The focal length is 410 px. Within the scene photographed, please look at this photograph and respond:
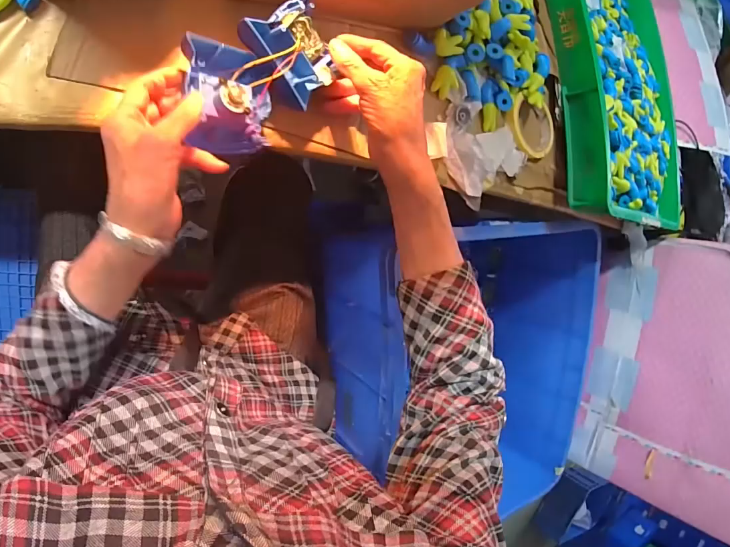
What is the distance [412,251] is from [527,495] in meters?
0.819

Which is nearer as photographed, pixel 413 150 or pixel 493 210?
pixel 413 150

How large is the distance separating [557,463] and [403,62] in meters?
0.904

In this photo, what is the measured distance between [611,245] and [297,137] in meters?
0.739

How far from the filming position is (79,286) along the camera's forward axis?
0.237 metres

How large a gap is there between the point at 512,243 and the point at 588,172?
0.404 meters

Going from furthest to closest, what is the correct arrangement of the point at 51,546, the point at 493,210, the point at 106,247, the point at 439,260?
the point at 493,210 → the point at 439,260 → the point at 106,247 → the point at 51,546

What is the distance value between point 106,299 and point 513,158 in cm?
49.6

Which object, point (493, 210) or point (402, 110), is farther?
point (493, 210)

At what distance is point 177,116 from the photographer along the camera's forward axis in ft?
0.814

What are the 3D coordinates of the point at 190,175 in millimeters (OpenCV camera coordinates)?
(-454, -261, 990)

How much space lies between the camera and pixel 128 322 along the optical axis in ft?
1.389

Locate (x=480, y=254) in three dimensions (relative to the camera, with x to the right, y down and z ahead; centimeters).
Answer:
(26.2, -4.0, 90.2)

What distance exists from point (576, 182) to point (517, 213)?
0.500 m

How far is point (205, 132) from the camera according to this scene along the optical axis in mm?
315

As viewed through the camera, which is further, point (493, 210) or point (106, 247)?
point (493, 210)

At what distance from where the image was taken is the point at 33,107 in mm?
248

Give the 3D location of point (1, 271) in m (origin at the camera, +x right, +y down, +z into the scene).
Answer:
(-0.659, 0.003, 0.536)

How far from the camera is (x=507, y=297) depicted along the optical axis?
0.930 metres

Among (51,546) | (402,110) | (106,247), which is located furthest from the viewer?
(402,110)

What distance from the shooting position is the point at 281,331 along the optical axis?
0.512 m

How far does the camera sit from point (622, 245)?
78.5 centimetres

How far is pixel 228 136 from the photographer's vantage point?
32.3 cm
